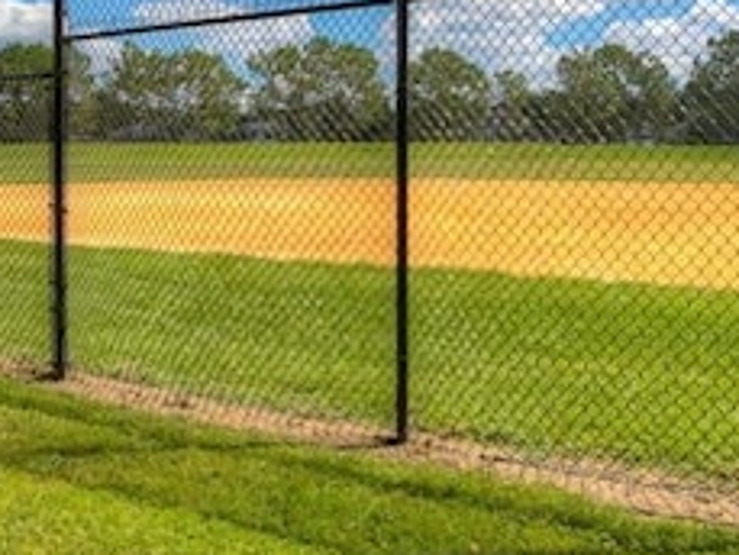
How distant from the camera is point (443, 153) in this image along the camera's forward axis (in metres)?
5.42

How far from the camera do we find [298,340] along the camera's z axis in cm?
778

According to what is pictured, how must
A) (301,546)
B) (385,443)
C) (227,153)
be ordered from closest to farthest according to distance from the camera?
(301,546) → (385,443) → (227,153)

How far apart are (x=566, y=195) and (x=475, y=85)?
49.0 ft

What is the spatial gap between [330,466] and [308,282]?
18.5 feet

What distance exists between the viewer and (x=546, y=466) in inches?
198

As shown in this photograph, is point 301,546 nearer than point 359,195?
Yes

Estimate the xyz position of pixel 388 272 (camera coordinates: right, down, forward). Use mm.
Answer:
(176, -75, 11121)

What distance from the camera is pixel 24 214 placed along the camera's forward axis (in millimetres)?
15289

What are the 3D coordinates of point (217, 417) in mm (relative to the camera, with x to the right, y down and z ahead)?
(-825, 738, 5789)

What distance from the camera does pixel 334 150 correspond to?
19.2ft

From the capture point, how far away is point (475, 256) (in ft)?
43.3

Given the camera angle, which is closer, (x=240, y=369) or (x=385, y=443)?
(x=385, y=443)

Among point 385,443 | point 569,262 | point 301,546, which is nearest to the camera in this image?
point 301,546

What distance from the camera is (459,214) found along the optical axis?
724 inches

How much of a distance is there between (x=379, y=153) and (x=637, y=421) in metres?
1.91

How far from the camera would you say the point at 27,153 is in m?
7.42

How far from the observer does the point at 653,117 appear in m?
4.60

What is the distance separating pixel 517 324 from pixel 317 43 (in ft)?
11.8

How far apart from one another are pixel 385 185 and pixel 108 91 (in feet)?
6.13

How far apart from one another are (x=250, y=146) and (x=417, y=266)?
5.87 meters

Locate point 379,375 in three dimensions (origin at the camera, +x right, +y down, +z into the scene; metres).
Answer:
(0.04, 0.58, 6.62)
